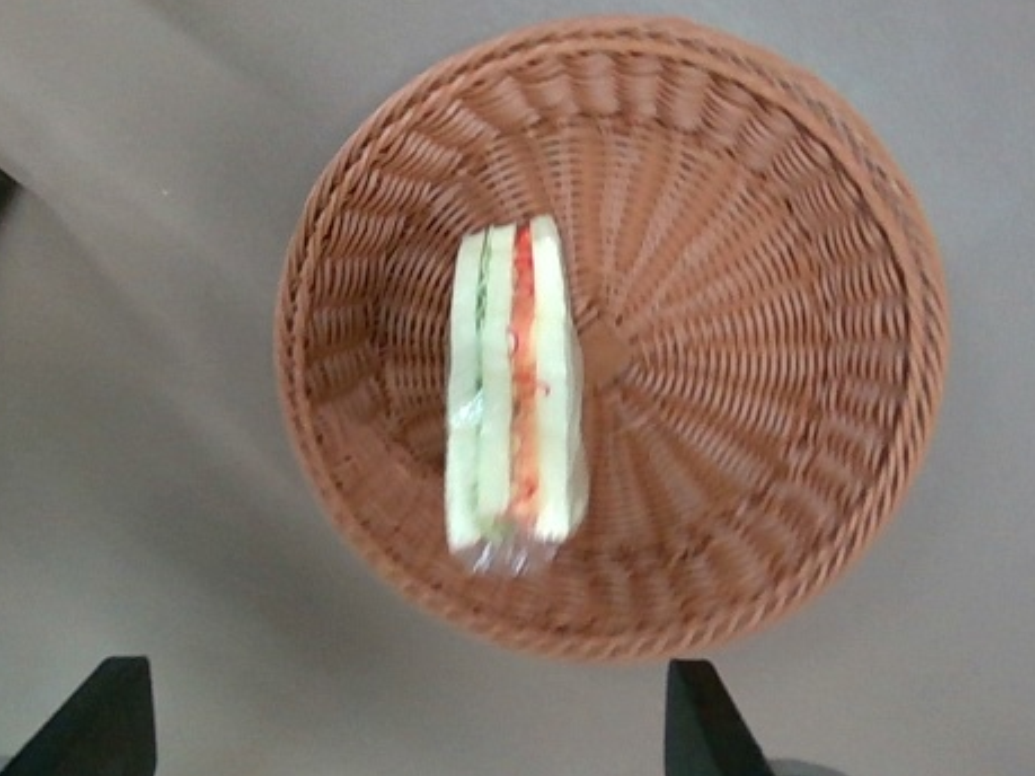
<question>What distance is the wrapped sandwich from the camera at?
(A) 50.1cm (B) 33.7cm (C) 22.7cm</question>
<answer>(B) 33.7cm</answer>
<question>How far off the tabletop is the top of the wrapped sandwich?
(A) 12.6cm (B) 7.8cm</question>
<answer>(A) 12.6cm</answer>
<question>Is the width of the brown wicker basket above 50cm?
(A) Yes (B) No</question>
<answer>(B) No</answer>
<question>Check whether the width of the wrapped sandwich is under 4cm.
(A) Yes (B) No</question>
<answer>(B) No</answer>
